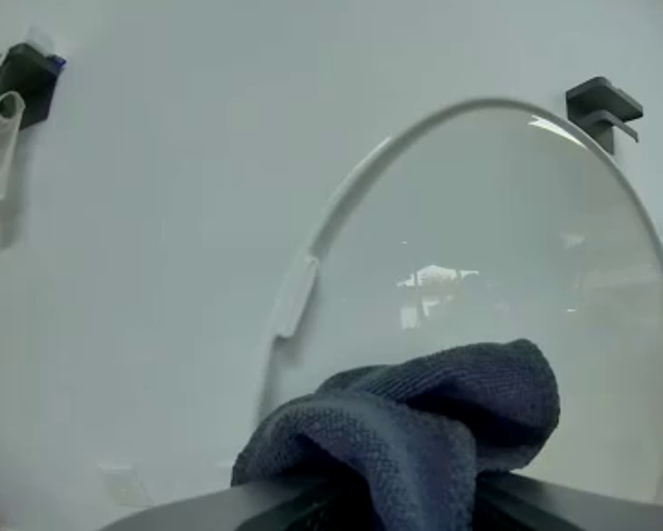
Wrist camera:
viewer distance to the surface at (x=152, y=282): 393 mm.
the surface at (x=185, y=277) z-depth: 395 mm.
measured depth of the surface at (x=235, y=167): 398 mm.
the surface at (x=204, y=381) camera depth: 397 mm.
the surface at (x=204, y=381) to the surface at (x=240, y=125) straight line: 373 mm.
